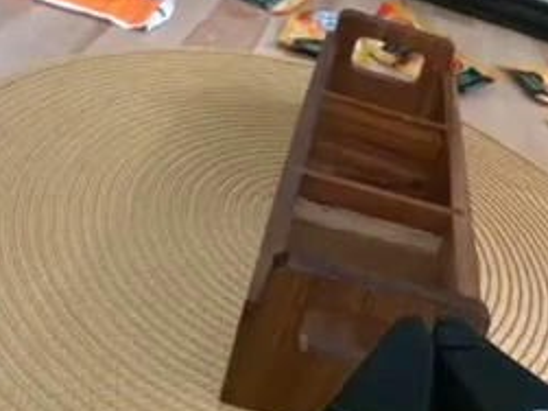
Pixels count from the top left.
How far back from the lens is pixel (424, 300) in centimetres? -> That's 21.4 centimeters.
Between pixel (372, 245) and pixel (293, 283), what's the distance in centimetres? -> Approximately 7.4 centimeters.
Let me know the depth of pixel (293, 283). [centimetres] -> Roughly 21.9 centimeters from the viewpoint.
How far away from the viewer does pixel (332, 149) sit in centimetres? -> Close to 35.3 centimeters.
What distance is pixel (372, 245) from the camera at in centimetres? -> The depth is 28.5 centimeters.
